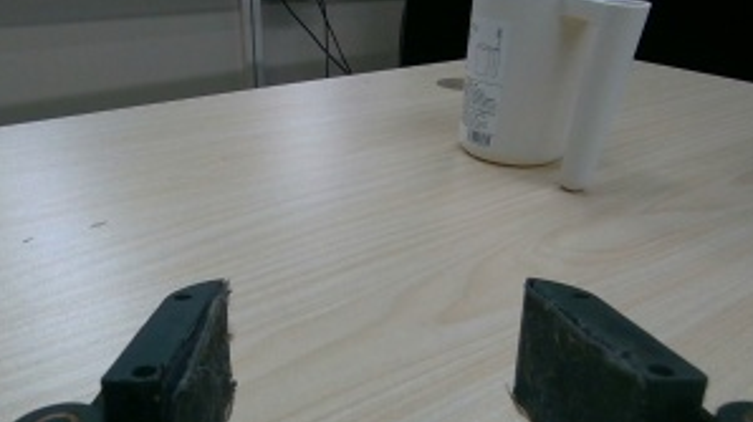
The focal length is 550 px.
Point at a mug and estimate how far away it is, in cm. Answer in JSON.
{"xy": [529, 77], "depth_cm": 31.1}
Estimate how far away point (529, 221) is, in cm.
28.4
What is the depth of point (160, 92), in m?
1.624
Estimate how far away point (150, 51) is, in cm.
155.2
